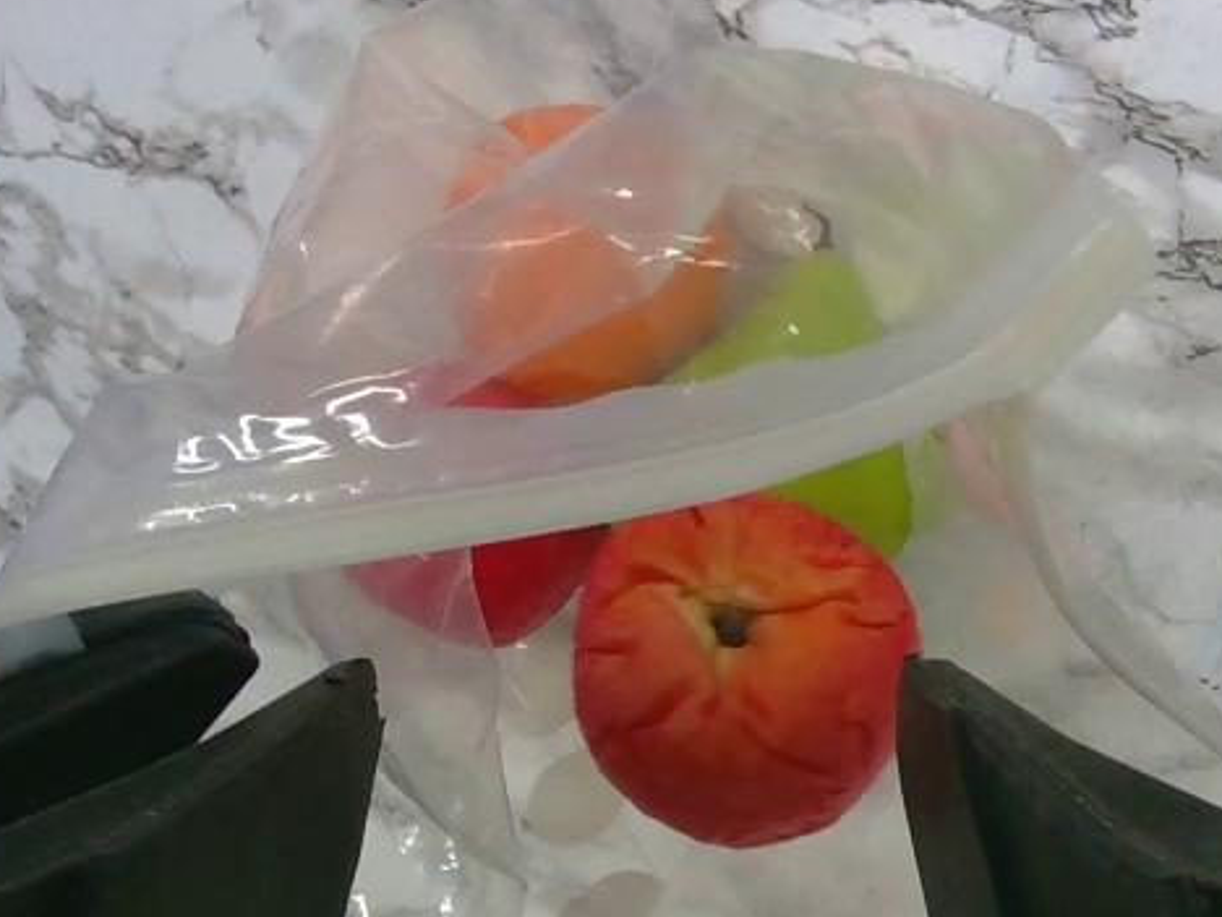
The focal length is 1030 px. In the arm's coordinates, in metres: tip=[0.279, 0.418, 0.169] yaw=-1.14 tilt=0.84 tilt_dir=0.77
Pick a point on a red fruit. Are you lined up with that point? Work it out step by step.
Red fruit: pixel (745, 633)
Going straight down, the gripper lands at: (693, 657)
Gap right in the image ≈ 0.007 m
Gap up in the image ≈ 0.004 m
Image right, in the arm's axes = (cos(yaw), sin(yaw)) = (cos(-1.14), sin(-1.14)) = (0.418, -0.909)
Image up, in the arm's axes = (-sin(yaw), cos(yaw)) = (0.909, 0.418)
Move = gap right * image right + gap up * image up = 0.007 * (0.418, -0.909) + 0.004 * (0.909, 0.418) = (0.007, -0.005) m
Target = tip + move = (0.279, 0.418) + (0.007, -0.005) = (0.286, 0.413) m
Length of the move = sqrt(0.007^2 + (-0.005)^2) = 0.009 m
Lined up (within 0.02 m)? 0.009 < 0.02, so yes
